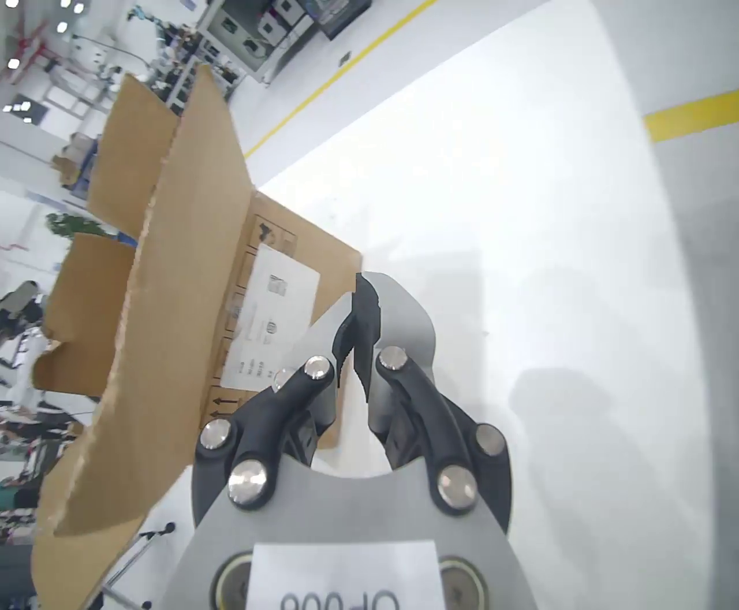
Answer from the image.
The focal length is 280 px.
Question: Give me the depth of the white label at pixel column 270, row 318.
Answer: 26.5 cm

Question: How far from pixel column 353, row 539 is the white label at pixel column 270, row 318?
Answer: 23.0 cm

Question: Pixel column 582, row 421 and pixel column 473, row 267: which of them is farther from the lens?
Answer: pixel column 473, row 267

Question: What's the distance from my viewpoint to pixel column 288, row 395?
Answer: 7.7 cm

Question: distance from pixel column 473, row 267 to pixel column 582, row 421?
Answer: 14.6 cm

